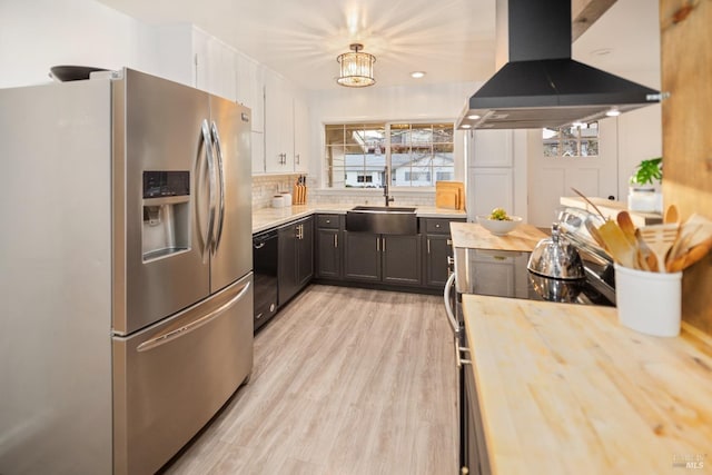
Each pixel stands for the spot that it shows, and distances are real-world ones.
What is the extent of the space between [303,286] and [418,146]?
2277 millimetres

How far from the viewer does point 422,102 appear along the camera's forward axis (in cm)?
452

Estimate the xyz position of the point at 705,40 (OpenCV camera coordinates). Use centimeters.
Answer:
(86, -48, 92)

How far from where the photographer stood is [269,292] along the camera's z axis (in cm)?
322

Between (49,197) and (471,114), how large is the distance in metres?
1.76

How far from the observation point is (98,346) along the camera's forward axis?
4.62 feet

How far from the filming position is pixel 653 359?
2.73ft

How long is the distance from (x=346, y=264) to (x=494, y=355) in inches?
136

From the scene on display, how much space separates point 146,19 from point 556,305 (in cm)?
302

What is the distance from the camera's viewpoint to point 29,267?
147 cm

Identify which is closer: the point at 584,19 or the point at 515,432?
the point at 515,432

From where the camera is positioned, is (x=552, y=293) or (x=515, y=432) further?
(x=552, y=293)

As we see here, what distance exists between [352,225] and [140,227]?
2.87 meters

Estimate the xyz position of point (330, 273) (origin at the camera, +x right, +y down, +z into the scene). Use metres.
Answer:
(-0.29, 0.42, 4.36)

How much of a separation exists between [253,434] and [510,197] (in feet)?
11.5

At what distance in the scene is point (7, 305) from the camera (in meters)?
1.51

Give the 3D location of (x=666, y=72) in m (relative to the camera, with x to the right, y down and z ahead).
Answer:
(0.90, -0.48, 1.08)

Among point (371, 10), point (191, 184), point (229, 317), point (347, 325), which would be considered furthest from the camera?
point (347, 325)

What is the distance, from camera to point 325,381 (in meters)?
2.39

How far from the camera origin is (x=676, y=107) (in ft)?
3.43

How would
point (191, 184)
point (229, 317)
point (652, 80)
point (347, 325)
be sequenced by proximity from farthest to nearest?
point (652, 80), point (347, 325), point (229, 317), point (191, 184)

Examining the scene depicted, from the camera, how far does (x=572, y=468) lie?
0.51 metres
